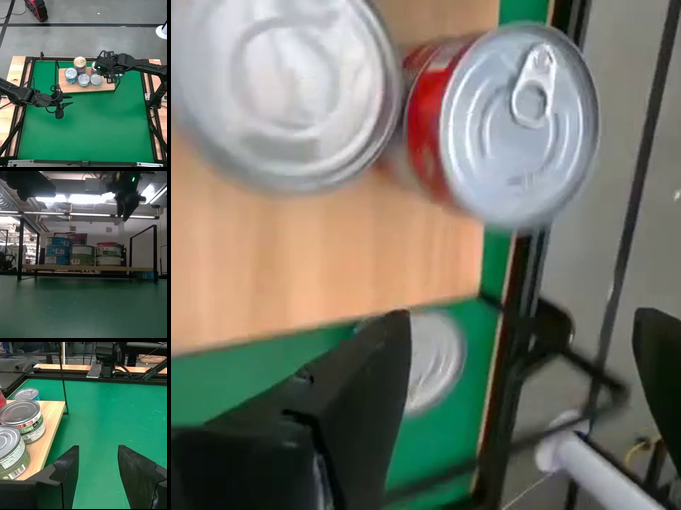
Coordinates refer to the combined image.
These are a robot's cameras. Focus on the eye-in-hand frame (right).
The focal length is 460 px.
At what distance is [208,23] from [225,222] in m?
0.104

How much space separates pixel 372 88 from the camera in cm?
19.3

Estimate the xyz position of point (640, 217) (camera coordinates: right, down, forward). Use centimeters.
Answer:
(86.8, -15.2, 178.7)

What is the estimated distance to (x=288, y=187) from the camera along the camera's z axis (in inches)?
7.40

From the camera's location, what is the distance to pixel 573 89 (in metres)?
0.204

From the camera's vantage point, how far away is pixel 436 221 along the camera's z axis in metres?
0.298

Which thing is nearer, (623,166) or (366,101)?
(366,101)

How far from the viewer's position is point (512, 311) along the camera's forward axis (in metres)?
0.393

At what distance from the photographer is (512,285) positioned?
394mm

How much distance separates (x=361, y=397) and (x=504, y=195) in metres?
0.139

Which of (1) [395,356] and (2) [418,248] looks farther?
(2) [418,248]

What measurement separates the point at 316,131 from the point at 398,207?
10.1 cm

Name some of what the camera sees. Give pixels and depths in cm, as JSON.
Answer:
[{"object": "silver lid", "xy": [510, 121], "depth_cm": 19.5}]

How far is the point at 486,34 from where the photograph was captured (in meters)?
0.185

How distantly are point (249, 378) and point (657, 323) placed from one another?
0.953 ft

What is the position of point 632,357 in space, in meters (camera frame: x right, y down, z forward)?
(0.946, 0.472, 2.033)

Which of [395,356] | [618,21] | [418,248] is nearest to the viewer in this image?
[395,356]

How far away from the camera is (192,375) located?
0.990 ft
